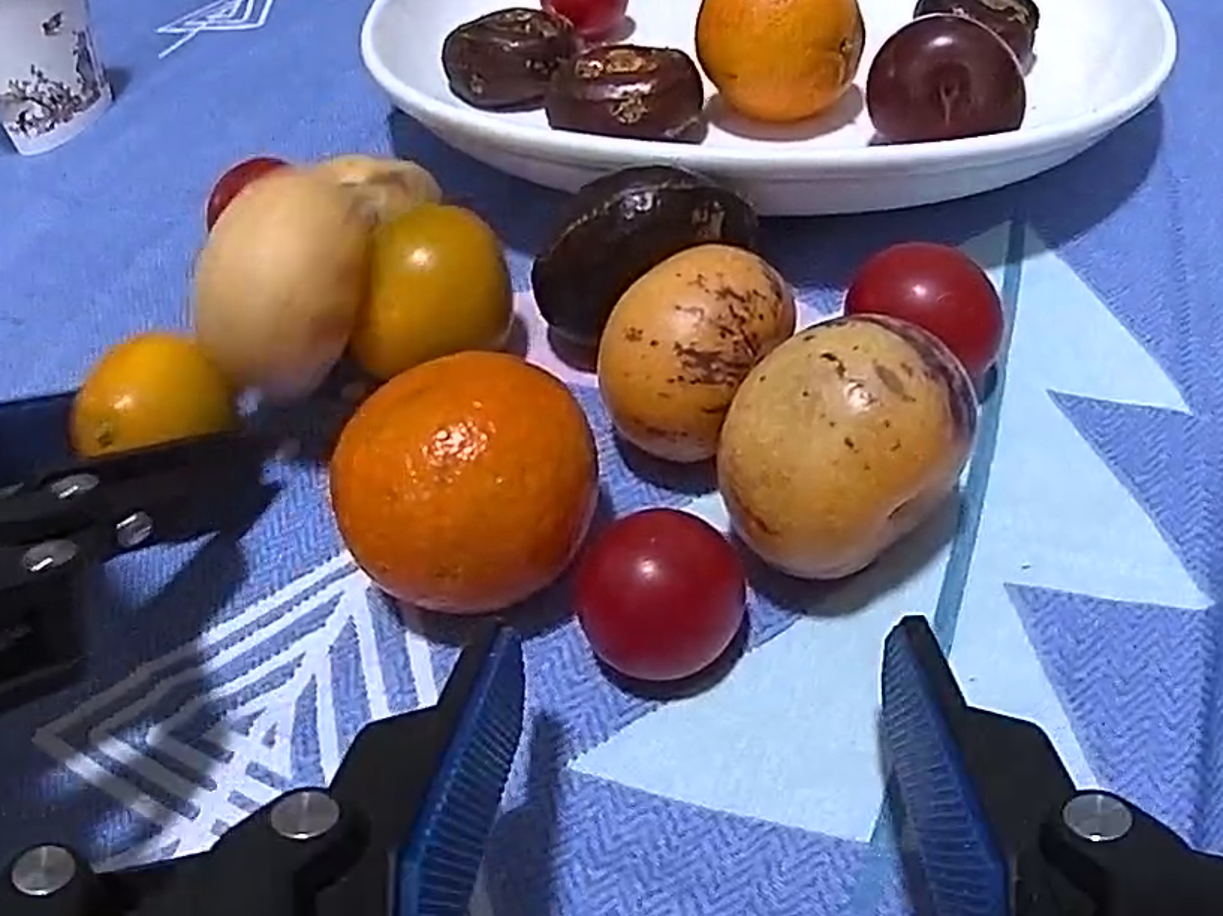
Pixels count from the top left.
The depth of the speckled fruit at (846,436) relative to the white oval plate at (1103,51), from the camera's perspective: closer.
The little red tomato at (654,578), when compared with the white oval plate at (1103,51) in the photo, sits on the left.
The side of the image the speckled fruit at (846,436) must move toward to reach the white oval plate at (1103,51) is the right.
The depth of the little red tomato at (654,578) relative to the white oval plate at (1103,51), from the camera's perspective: closer.
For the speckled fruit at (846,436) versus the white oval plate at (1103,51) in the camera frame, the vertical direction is down.
